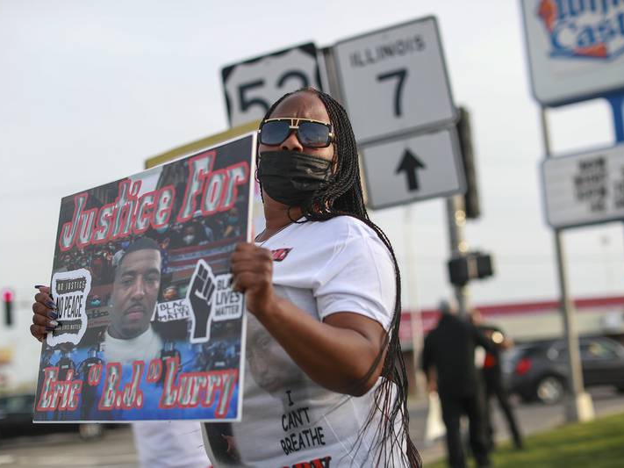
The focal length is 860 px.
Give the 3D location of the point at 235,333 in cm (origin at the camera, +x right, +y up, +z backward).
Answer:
(-15, -20, -170)

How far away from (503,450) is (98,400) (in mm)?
10614

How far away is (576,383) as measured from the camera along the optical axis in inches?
622

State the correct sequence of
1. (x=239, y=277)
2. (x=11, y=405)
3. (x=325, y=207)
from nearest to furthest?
(x=239, y=277) → (x=325, y=207) → (x=11, y=405)

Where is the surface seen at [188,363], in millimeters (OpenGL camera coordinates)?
(-256, -268, -1775)

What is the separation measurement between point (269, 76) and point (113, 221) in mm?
3876

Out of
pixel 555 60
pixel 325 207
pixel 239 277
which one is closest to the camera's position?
pixel 239 277

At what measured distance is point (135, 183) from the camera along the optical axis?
2.12m

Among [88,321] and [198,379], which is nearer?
[198,379]

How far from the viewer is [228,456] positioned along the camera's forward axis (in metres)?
2.02

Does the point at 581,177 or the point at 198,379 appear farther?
the point at 581,177

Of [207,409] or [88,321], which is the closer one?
[207,409]

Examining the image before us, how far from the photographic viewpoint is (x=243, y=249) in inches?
65.5

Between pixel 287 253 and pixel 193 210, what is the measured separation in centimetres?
23

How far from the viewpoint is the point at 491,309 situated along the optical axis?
4476 cm

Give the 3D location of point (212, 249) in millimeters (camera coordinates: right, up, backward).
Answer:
(-207, -33, -1793)

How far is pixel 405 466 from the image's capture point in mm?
1982

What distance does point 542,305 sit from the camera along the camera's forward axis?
46.2 m

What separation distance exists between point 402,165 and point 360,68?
75cm

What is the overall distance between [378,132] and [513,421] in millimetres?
6757

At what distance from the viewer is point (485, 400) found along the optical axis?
1070 centimetres

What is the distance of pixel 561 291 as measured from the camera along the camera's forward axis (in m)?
16.7

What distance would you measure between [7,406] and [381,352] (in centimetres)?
2210
